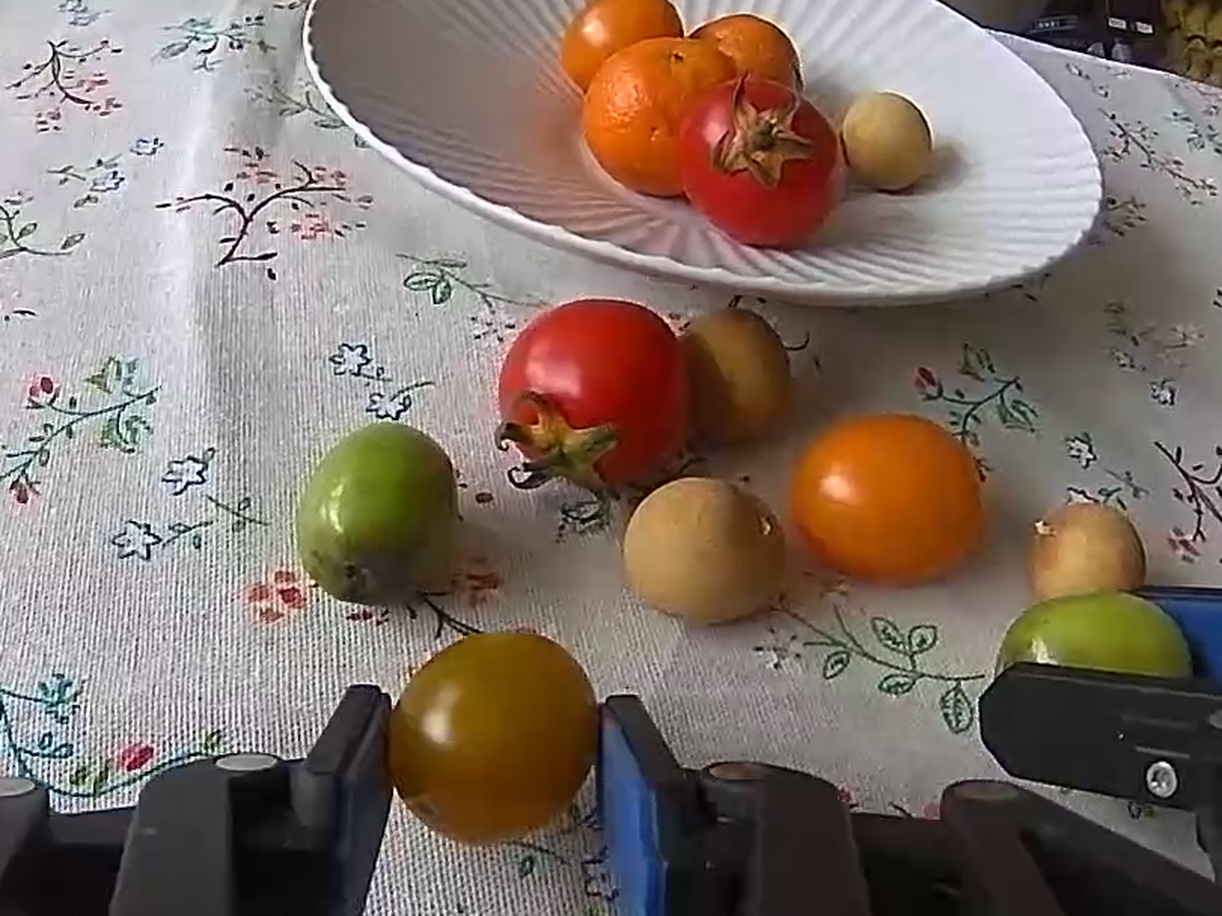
1. If this photo were flipped vertically, which side would the green fruit at (x=377, y=505) be on, right or left?
Left.
2. If the gripper drifted off the green fruit at (x=377, y=505) and ended up over the red tomato at (x=595, y=383), which way did it drift, right or left?
Right.
